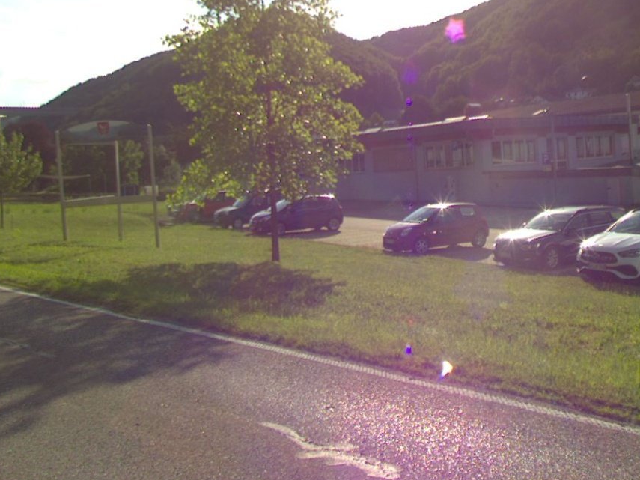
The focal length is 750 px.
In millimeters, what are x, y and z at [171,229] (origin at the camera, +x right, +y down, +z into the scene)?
(-7220, -551, 37902)

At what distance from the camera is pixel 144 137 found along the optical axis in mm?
22303

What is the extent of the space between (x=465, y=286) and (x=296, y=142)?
4.66 meters

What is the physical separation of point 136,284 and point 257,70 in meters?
6.13

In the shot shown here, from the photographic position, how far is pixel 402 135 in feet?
157

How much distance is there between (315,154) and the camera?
16.0m

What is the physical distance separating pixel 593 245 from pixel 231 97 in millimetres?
8906

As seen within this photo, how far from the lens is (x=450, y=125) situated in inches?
1737

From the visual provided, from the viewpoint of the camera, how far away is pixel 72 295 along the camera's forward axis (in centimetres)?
990

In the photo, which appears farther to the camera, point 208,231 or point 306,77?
point 208,231

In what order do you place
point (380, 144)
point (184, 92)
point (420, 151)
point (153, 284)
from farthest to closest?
point (380, 144), point (420, 151), point (184, 92), point (153, 284)

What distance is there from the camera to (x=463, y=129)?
1671 inches

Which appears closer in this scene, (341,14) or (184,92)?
(341,14)

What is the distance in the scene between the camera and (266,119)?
18.1 meters

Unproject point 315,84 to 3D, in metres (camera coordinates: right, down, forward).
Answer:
(-0.09, -3.35, 16.45)

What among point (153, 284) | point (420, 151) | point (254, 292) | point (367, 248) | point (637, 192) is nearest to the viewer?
point (254, 292)

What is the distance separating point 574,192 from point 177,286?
29.9m

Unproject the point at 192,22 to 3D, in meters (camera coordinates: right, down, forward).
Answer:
(-2.76, -4.61, 16.33)

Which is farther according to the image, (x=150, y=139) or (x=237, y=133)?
(x=150, y=139)

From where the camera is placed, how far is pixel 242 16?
1778cm

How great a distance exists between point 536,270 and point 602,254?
301 cm

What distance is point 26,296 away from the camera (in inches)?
390

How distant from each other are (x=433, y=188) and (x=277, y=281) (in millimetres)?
35202
